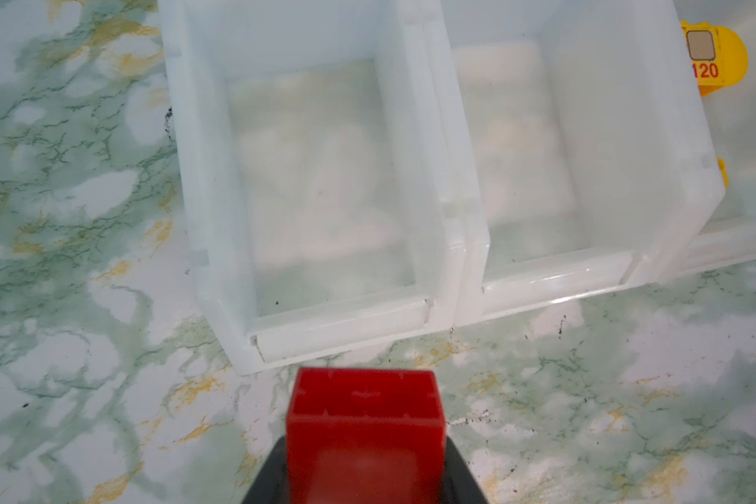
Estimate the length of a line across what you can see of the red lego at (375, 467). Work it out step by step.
True span ≈ 3.2 cm
Edge pixels: (287, 465), (442, 469)
Apparent span = √((442 - 287)² + (469 - 465)²) = 155 px
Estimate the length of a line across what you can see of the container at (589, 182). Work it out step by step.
True span ≈ 13.0 cm
Edge pixels: (444, 134), (699, 102)
Apparent span = √((699 - 444)² + (134 - 102)²) = 257 px
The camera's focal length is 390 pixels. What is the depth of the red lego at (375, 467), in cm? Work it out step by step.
Distance = focal length × true span / apparent span = 390 × 3.2 / 155 = 8.1 cm
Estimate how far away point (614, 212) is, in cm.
23.4
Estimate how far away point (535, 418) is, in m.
0.247
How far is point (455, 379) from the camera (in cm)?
24.6
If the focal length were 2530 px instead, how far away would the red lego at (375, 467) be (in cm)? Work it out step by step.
Distance = focal length × true span / apparent span = 2530 × 3.2 / 155 = 52.2 cm
